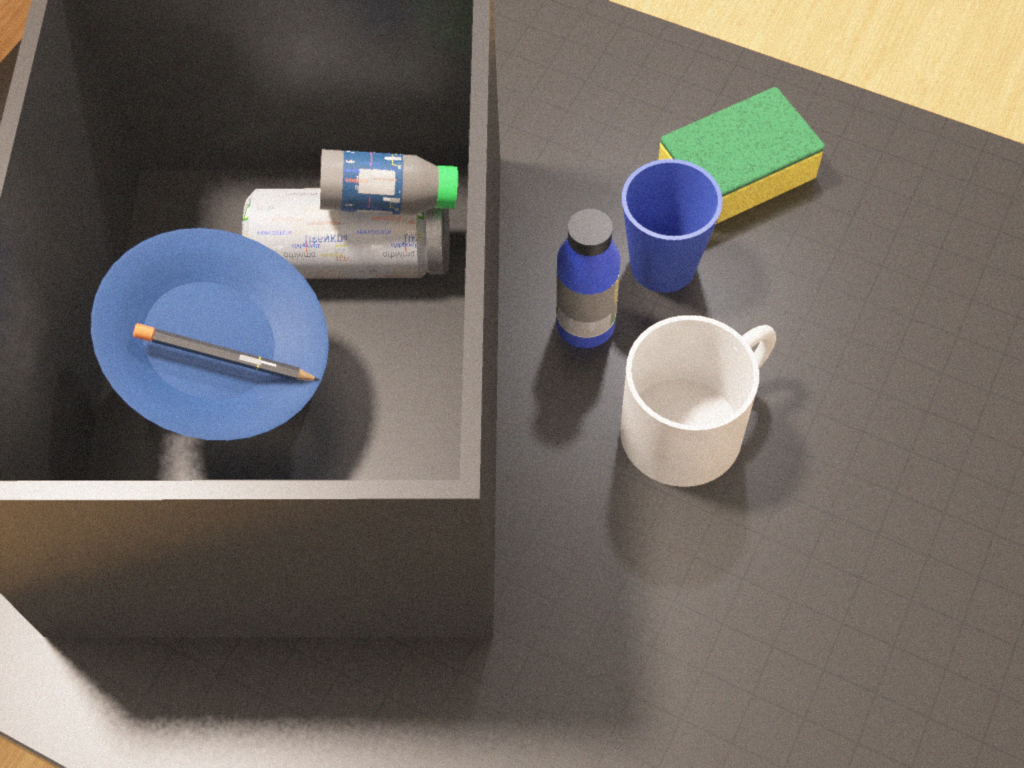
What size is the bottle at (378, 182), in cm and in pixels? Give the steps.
Actual size ≈ 9.4 cm
Opposite edges: (321, 179), (456, 187)
Apparent size = √((456 − 321)² + (187 − 179)²) = 135 px
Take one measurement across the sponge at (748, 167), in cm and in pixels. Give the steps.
Actual size ≈ 7.8 cm
Opposite edges: (722, 110), (764, 200)
Apparent size = √((764 − 722)² + (200 − 110)²) = 99 px
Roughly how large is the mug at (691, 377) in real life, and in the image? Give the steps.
Actual size ≈ 11.9 cm
Opposite edges: (658, 481), (711, 319)
Apparent size = √((711 − 658)² + (481 − 319)²) = 170 px
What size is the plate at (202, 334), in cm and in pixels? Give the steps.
Actual size ≈ 15.5 cm
Opposite edges: (91, 334), (327, 334)
Apparent size = 327 − 91 = 236 px
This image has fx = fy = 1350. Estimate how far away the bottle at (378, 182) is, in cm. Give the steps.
Distance from the camera = focal length × actual size / apparent size = 1350 × 9.4 / 135 = 94.0 cm
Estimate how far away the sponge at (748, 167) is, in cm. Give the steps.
Distance from the camera = focal length × actual size / apparent size = 1350 × 7.8 / 99 = 106.4 cm
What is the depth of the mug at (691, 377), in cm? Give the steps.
Distance from the camera = focal length × actual size / apparent size = 1350 × 11.9 / 170 = 94.5 cm
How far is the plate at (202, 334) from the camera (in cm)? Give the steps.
Distance from the camera = focal length × actual size / apparent size = 1350 × 15.5 / 236 = 88.7 cm
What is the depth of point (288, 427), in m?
0.97
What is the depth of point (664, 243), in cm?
95.1
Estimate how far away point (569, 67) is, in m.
1.14
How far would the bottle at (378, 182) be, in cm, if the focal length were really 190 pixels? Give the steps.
Distance from the camera = focal length × actual size / apparent size = 190 × 9.4 / 135 = 13.2 cm
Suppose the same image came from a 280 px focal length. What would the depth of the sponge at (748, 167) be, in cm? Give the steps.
Distance from the camera = focal length × actual size / apparent size = 280 × 7.8 / 99 = 22.1 cm
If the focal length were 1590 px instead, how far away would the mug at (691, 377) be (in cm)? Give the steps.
Distance from the camera = focal length × actual size / apparent size = 1590 × 11.9 / 170 = 111.3 cm
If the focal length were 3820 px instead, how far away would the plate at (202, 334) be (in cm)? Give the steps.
Distance from the camera = focal length × actual size / apparent size = 3820 × 15.5 / 236 = 250.9 cm
